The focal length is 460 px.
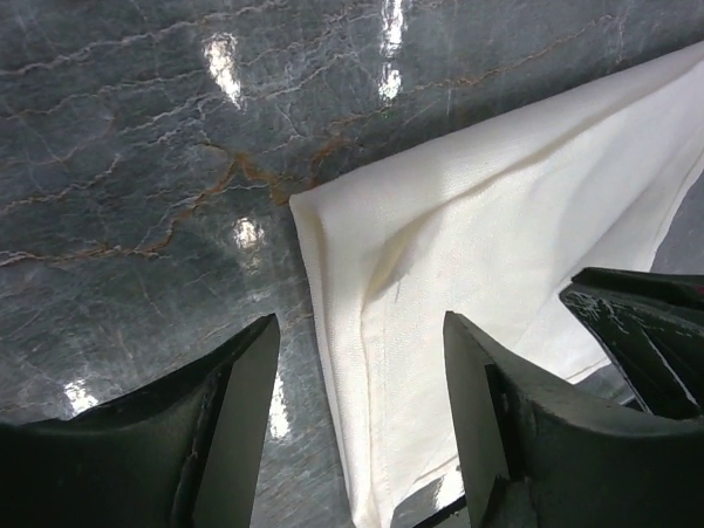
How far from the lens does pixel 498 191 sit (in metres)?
0.17

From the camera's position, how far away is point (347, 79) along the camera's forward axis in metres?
0.14

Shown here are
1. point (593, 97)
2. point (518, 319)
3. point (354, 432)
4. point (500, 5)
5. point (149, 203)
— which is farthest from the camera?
point (518, 319)

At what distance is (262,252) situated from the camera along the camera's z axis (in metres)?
0.15

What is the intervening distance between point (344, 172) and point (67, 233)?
0.08 m

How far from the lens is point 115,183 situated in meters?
0.12

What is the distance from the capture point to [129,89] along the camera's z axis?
113 millimetres

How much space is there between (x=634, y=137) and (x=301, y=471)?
0.729 feet

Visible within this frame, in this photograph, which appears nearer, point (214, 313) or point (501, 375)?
point (501, 375)

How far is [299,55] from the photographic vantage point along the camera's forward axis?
0.422 feet

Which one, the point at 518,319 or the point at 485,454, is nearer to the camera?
the point at 485,454

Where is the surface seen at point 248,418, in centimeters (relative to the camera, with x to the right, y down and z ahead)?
(-2.5, 3.8, 11.1)

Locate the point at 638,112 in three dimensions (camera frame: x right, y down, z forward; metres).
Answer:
(0.120, -0.063, 0.187)

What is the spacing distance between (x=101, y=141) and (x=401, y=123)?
0.09 metres

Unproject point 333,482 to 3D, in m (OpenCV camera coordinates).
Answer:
(-0.010, 0.122, 0.254)

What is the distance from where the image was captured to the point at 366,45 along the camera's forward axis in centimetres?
13.7

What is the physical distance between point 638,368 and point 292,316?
0.578 feet

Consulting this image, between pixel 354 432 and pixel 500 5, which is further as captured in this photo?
pixel 354 432

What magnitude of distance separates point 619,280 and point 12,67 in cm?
25.4

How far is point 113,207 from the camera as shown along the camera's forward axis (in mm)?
124

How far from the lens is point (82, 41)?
10.4cm

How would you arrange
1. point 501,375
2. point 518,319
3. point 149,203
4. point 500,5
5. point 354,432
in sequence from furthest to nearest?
point 518,319, point 354,432, point 500,5, point 149,203, point 501,375

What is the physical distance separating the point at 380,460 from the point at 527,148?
0.572 ft
